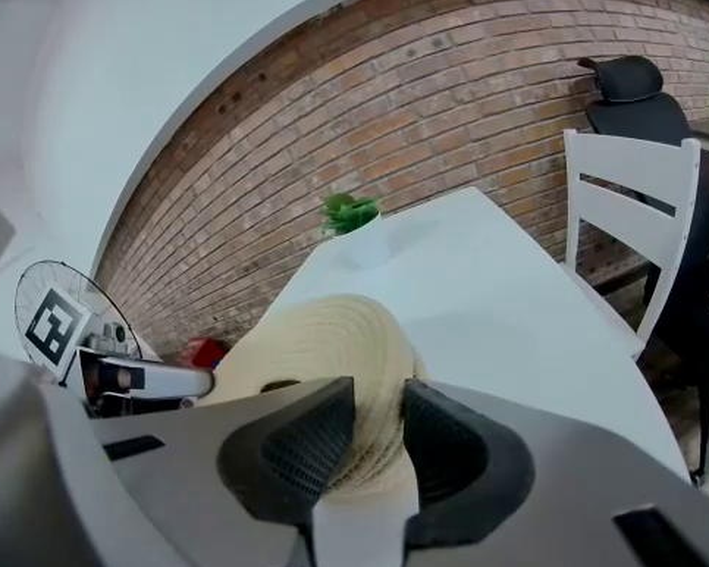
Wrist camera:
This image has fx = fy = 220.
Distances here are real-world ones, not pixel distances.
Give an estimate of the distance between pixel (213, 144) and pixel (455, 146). ~88.4 cm
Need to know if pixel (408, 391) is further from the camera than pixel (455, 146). No
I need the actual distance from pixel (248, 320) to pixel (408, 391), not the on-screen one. About 129.8 cm, straight-line.
